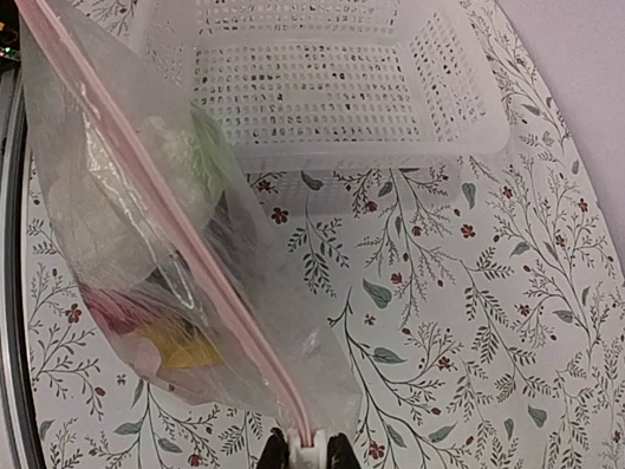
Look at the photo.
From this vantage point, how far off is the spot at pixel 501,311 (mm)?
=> 388 millimetres.
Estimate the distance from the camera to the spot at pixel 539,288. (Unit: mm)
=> 401 millimetres.
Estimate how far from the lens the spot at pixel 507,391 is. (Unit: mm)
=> 360 millimetres.
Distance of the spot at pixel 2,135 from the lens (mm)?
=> 391 millimetres.
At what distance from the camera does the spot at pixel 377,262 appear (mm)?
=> 390 millimetres.
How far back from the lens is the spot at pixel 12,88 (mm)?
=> 413 millimetres.
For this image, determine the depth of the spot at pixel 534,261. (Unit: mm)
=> 411 millimetres.
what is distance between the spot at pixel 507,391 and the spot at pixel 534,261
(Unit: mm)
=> 149 millimetres.
